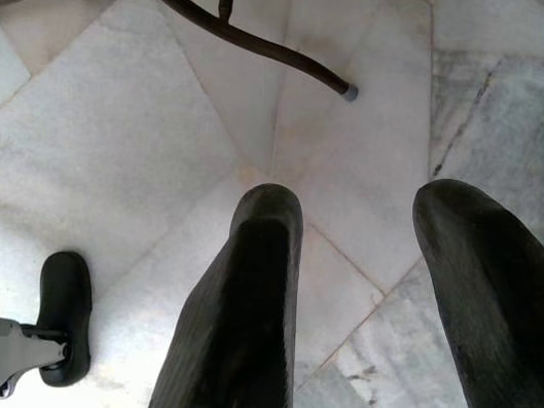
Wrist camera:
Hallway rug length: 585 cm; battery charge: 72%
Prompt: What's the spatial distance between the spot at (455, 85) and the spot @ (254, 38)? Give it in centimeters.
Response: Straight line: 35.0 cm.

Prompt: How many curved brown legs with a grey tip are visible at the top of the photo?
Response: There is one.

Prompt: What's the distance to the spot @ (254, 38) from the camera position? Give it in centimeters.
Response: About 54.3 cm.

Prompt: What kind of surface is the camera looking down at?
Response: A pale stone-tiled floor

Prompt: What depth does the camera see the spot at (173, 238) at? Give it in centimeters.
Response: The depth is 64.9 cm.

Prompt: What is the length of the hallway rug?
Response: 585 cm

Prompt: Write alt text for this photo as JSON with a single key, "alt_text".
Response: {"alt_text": "Looking down past dark, rounded gripper fingers at a pale floor, with a curved brown piece of furniture at the top."}

